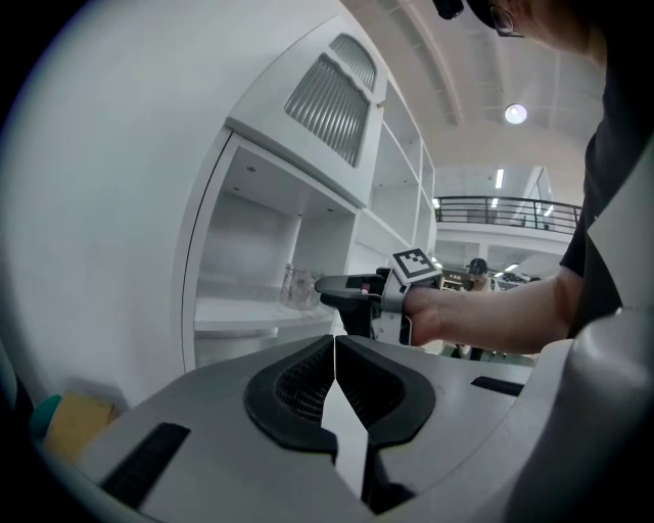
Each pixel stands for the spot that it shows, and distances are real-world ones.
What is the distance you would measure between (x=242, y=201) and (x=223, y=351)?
1.426ft

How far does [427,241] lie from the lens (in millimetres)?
806

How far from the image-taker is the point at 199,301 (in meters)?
0.20

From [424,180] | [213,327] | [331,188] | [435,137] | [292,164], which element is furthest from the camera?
[435,137]

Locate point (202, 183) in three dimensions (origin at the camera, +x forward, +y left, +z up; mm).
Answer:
(136, 147, 89)

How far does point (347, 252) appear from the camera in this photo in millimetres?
329

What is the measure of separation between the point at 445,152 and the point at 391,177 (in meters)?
3.93

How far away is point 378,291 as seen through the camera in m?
0.22

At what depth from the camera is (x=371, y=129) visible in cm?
30.6

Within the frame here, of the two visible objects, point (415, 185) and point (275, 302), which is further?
point (415, 185)

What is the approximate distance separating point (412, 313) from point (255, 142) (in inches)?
12.20

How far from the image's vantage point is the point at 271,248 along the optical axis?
0.45 meters

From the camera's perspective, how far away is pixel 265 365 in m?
0.07

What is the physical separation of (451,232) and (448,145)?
2.06 meters

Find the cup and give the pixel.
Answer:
[298, 288]

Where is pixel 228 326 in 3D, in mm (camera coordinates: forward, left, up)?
(179, 140, -89)

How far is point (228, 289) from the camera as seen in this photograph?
1.029ft

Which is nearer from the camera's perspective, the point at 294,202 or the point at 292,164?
the point at 292,164
